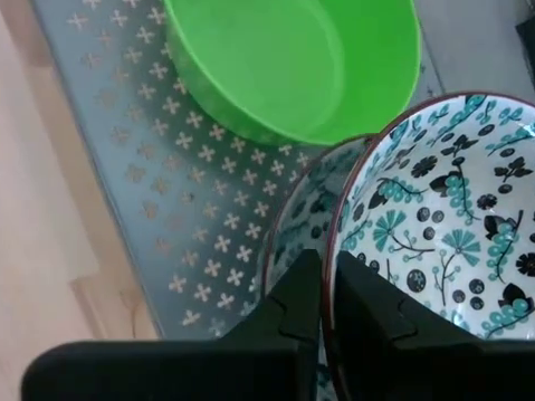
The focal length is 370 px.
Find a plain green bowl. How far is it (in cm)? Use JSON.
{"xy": [297, 66], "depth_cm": 19.1}
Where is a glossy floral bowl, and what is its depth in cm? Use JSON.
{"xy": [486, 218], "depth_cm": 15.7}
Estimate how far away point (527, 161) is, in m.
0.143
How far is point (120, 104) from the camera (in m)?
0.149
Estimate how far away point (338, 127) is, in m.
0.180
